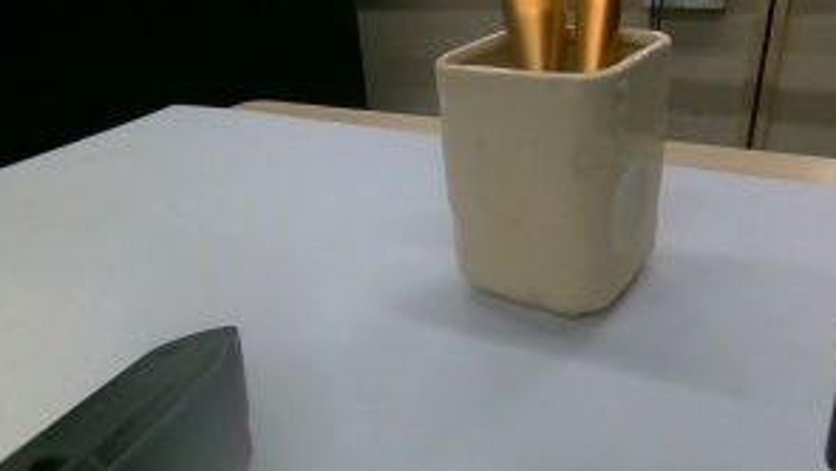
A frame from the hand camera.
Can you estimate how wide the cup actually is? Give it in cm. Answer in a sentence.
Answer: The cup is roughly 9.6cm across.
Hey, which is nearer the camera, the gold handles or the cup? Answer in a sentence.
Answer: Depth-wise, of the gold handles and the cup, the nearer is the cup.
